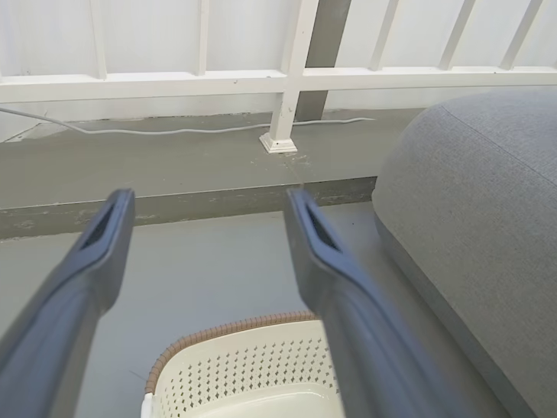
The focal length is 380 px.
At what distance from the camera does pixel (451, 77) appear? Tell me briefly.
Maybe 0.93 m.
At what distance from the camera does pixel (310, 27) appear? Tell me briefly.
Maybe 0.72 m.
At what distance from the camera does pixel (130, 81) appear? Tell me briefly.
Maybe 0.65 m.
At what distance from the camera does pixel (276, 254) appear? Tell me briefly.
Maybe 0.73 m.
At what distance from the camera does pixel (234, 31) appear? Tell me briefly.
Maybe 0.91 m.
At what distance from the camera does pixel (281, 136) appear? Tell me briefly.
Maybe 0.87 m.
